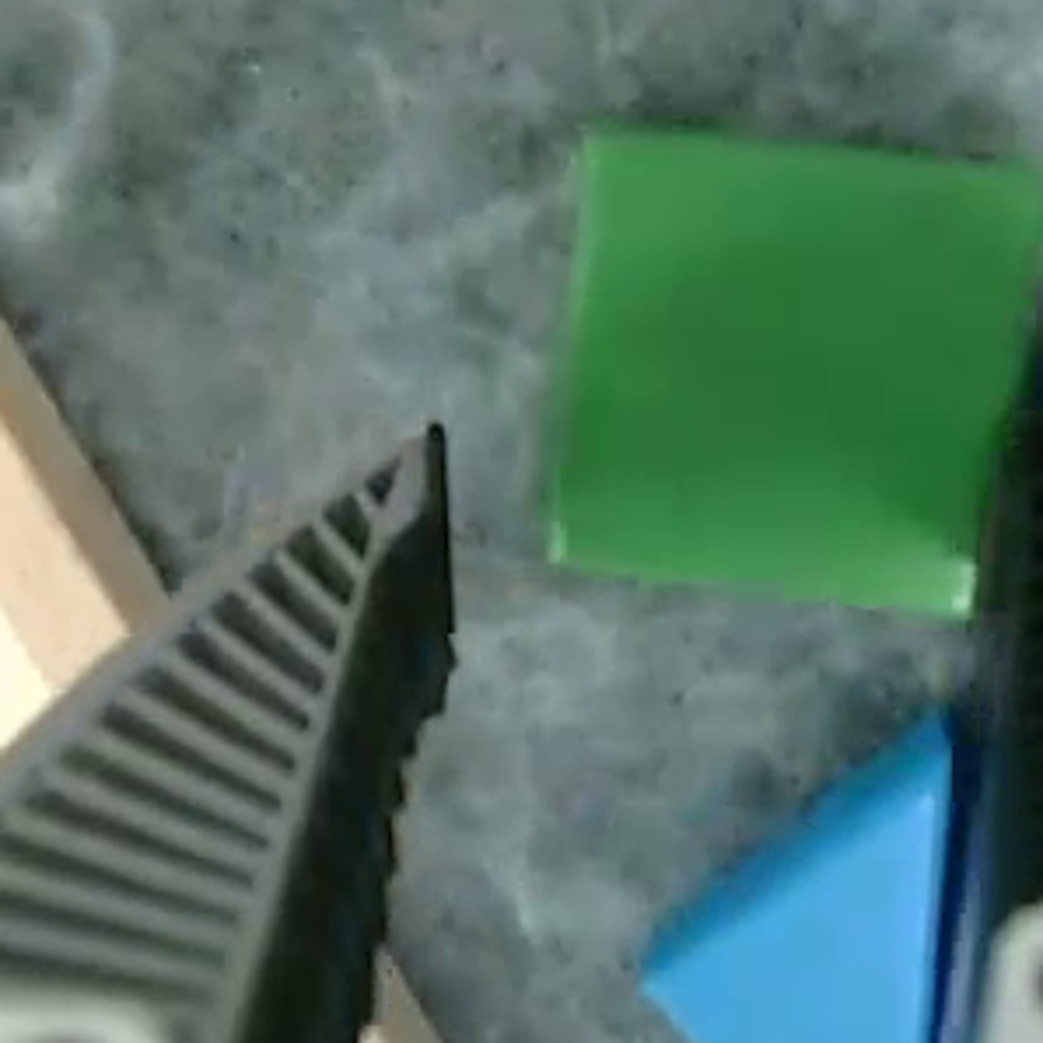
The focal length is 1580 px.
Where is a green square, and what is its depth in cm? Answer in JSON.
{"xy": [792, 362], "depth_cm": 11.9}
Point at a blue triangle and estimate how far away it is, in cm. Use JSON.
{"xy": [834, 967], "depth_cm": 13.2}
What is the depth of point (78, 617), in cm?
12.7
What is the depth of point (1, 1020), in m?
0.070
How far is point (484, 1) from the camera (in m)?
0.126
